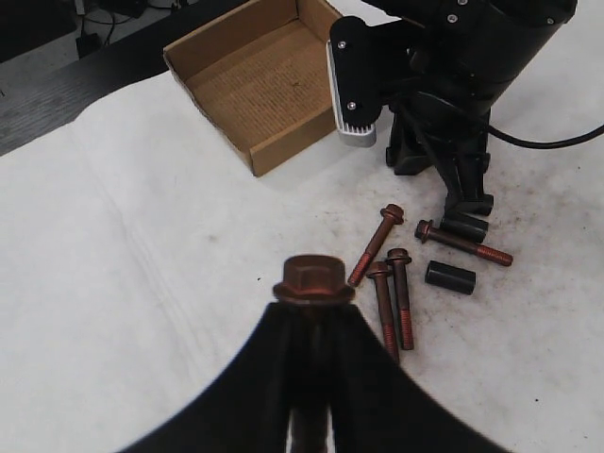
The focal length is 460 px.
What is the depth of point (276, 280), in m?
0.366
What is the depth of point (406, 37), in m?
0.289
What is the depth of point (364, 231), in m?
0.383
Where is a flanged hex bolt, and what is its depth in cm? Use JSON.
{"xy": [313, 280], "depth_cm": 11.3}
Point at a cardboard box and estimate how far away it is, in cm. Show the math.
Pixel: (256, 85)
Opposite edges: (205, 116), (324, 42)
Size in the image = √((324 − 205)² + (116 − 42)²) = 140 px
Actual size ≈ 14.8 cm
Depth = focal length × actual size / size in the image = 460 × 14.8 / 140 = 48.6 cm
